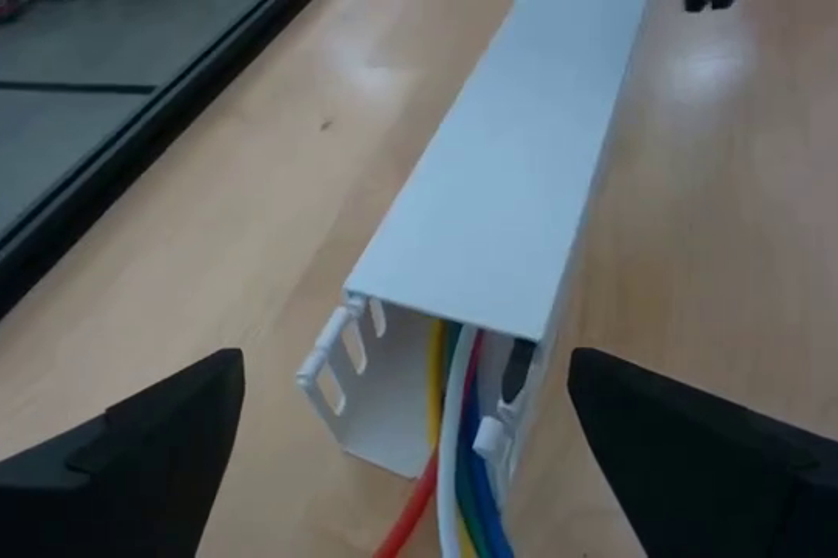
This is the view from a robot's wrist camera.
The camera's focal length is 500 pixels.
How far does the hand need to go straight ahead to be even with the white slotted duct at (512, 186)? Answer in a sentence.
Projected onto the approach axis, the distance from the fingertips to the white slotted duct at (512, 186) comes to 0.035 m.
how do i move the hand so it points straight at the white slotted duct at (512, 186), left/right and up/down
Answer in a sentence.
The horizontal and vertical correction to target the white slotted duct at (512, 186) is 0.027 m to the right and 0.035 m up.
